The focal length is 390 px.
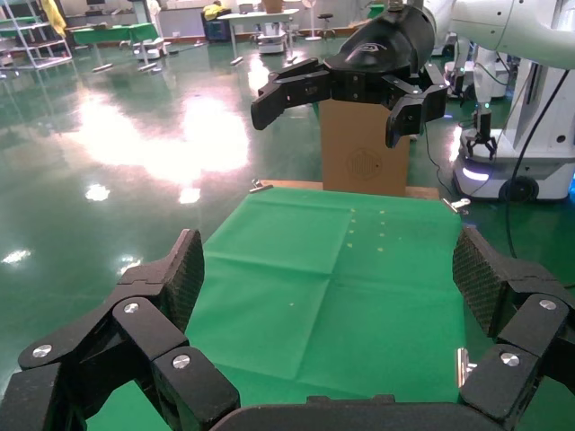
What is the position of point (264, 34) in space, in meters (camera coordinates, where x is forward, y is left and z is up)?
(5.964, 0.342, 2.749)

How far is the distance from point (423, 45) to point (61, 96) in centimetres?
506.7

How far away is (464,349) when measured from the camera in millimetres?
664

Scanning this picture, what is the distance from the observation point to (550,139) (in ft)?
6.323

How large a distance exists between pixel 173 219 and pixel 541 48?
6.934 ft

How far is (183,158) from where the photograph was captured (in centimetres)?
308.7

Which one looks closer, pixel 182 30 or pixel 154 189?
pixel 154 189

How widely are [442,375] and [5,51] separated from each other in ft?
23.042

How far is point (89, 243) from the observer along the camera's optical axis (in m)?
2.183

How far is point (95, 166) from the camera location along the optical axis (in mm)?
2994

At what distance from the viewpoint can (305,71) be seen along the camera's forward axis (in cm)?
35.5

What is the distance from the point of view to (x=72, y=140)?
342.2cm

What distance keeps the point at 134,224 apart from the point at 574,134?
2.434 metres

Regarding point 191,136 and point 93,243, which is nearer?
point 93,243

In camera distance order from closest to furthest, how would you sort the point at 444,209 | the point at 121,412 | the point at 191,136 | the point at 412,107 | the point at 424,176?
the point at 412,107
the point at 121,412
the point at 444,209
the point at 424,176
the point at 191,136

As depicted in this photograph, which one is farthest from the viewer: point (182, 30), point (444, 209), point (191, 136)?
point (182, 30)

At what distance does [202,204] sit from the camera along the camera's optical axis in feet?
8.202

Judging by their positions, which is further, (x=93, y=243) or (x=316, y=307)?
(x=93, y=243)

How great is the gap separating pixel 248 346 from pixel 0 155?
3421 millimetres

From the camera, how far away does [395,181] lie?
1828 millimetres

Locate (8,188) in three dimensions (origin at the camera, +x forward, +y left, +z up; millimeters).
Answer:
(2742, 1913, 188)

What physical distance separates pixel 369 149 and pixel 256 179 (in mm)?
1165

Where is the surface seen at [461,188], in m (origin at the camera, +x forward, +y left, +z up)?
(2.191, -0.993, 0.156)
